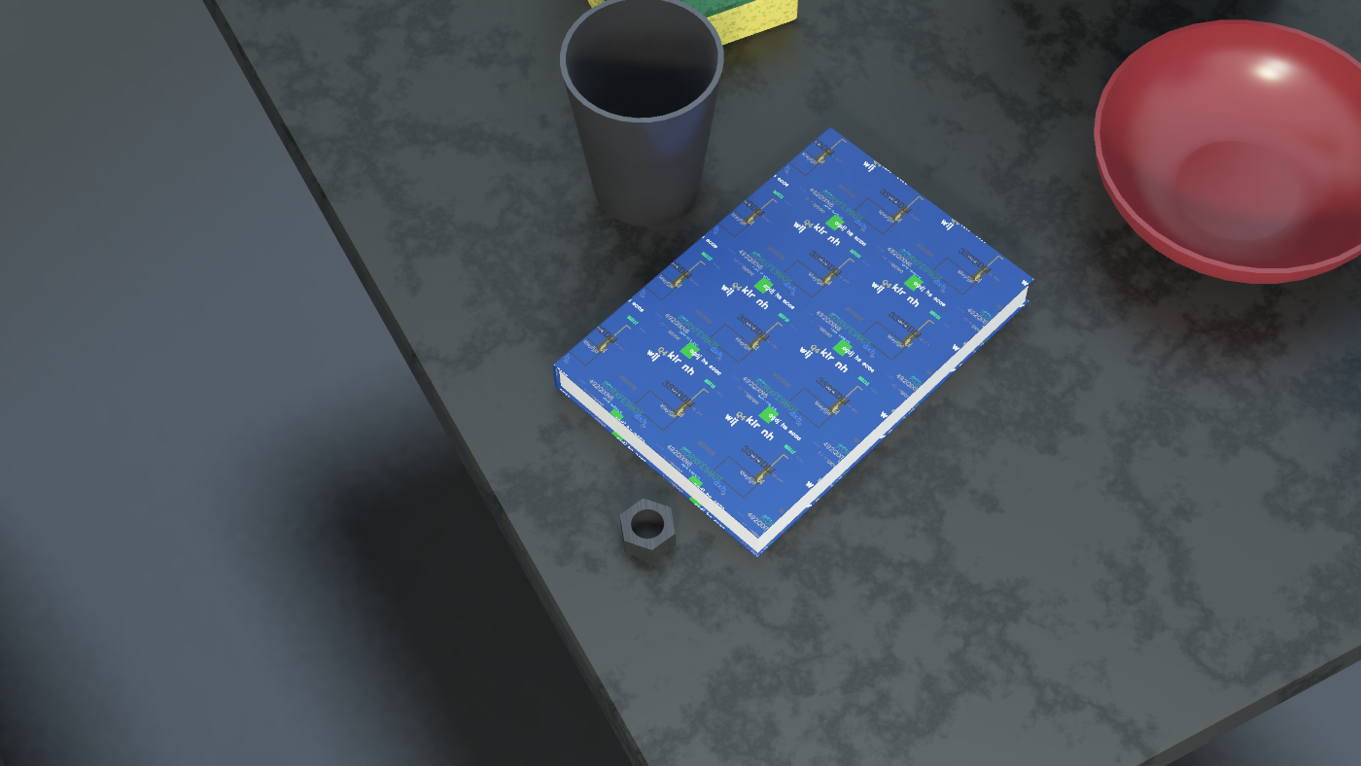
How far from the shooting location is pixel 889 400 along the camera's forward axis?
118.6cm

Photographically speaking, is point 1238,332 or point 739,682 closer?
point 739,682

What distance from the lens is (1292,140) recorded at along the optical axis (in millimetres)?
1289

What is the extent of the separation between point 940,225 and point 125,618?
101.8 centimetres

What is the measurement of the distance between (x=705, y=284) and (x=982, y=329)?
14.6cm

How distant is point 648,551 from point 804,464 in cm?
9.0

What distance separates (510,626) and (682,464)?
85.6cm

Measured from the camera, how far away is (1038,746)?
1.112 meters

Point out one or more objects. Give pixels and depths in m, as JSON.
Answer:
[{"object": "bowl", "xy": [1237, 150], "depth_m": 1.288}, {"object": "book", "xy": [792, 338], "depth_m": 1.206}]

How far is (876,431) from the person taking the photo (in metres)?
1.188

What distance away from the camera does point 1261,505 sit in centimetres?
117.8

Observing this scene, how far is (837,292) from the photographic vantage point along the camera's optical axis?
1.221 meters

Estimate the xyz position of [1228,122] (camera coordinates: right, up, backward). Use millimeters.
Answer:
(304, 145, -1297)

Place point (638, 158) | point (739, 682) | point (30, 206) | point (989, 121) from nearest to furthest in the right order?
1. point (739, 682)
2. point (638, 158)
3. point (989, 121)
4. point (30, 206)

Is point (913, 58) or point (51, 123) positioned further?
point (51, 123)

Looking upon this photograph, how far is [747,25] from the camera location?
1327 millimetres

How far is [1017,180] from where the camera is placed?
4.212ft

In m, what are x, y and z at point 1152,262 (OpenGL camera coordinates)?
(0.254, 0.065, -1.255)
